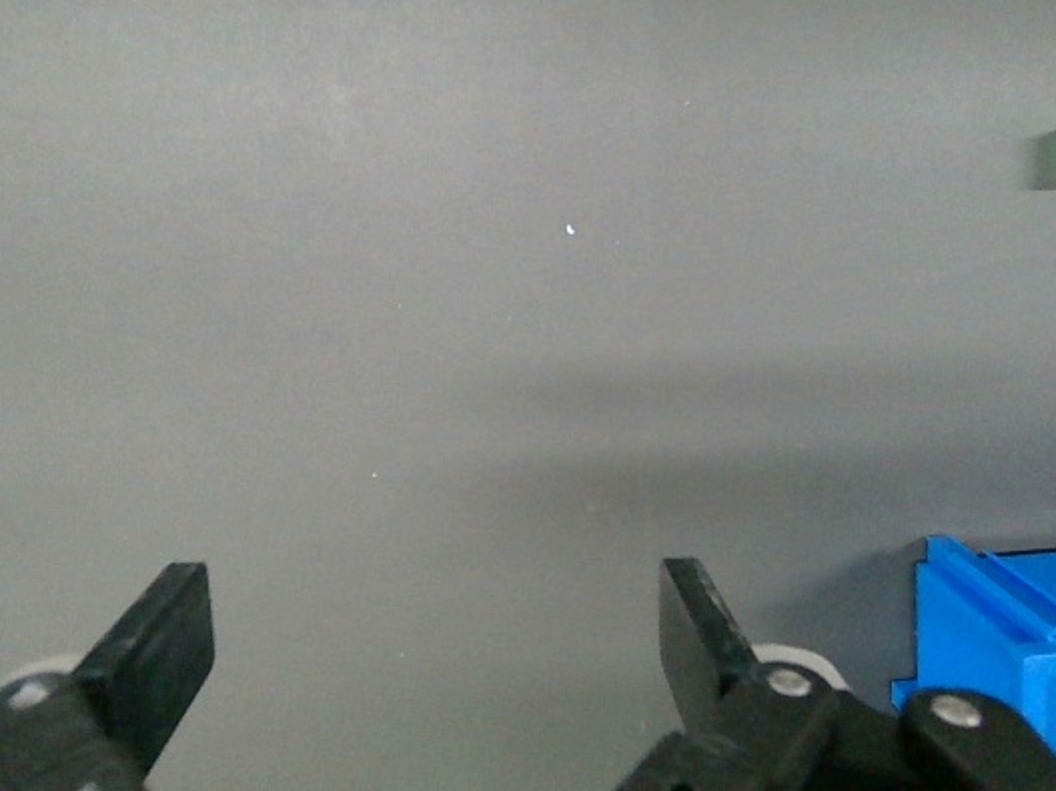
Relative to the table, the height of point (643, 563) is 0.0 cm.
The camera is 53.8 cm above the table.
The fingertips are 38.5 cm off the table.
